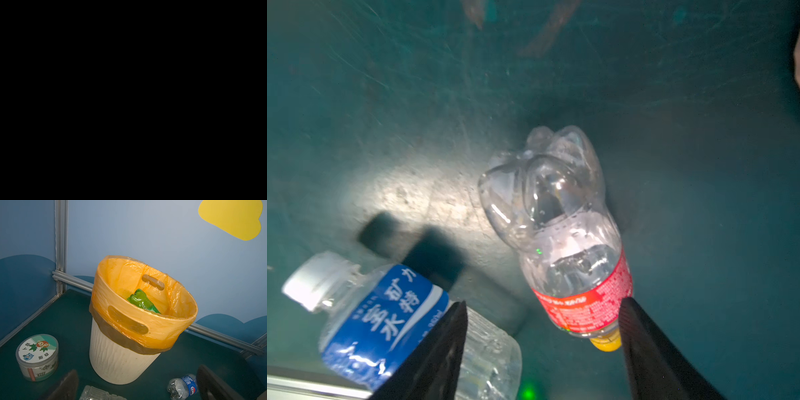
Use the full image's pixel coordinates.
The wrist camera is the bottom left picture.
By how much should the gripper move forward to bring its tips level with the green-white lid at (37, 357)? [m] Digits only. 0.128
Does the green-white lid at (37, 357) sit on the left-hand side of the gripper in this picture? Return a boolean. true
